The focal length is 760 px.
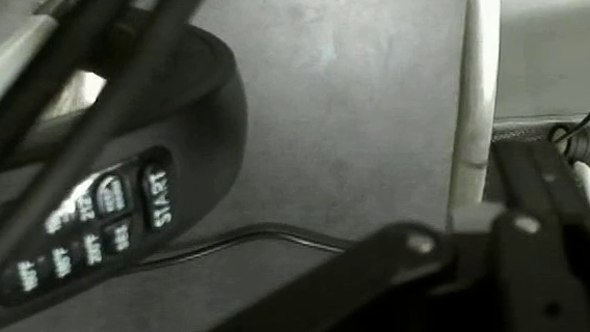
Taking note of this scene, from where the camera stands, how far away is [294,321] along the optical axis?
10.4cm

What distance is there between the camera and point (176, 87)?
22.5 centimetres

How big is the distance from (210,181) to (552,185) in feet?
0.359

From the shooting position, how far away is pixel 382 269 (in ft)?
0.374

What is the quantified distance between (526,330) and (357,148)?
0.348 metres

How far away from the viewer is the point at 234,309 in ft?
1.583

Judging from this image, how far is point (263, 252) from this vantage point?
46.4cm

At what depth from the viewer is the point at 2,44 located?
0.890ft

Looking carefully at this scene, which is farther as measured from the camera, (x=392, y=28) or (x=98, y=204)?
(x=392, y=28)

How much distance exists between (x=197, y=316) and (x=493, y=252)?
380 millimetres

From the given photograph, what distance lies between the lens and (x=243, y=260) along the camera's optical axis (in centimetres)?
46.6

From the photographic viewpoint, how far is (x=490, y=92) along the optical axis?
50.9cm

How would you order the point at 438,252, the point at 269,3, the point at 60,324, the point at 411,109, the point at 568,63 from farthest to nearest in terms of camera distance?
the point at 568,63, the point at 60,324, the point at 411,109, the point at 269,3, the point at 438,252

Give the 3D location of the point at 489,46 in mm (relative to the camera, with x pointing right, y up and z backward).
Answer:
(129, 79, -489)

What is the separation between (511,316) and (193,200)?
0.134 meters

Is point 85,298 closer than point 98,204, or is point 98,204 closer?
point 98,204

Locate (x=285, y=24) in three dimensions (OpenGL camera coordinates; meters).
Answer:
(-0.005, 0.075, -0.401)

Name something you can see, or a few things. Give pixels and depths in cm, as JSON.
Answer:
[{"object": "button panel", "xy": [86, 225], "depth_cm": 19.3}, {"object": "START button", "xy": [156, 195], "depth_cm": 20.2}]
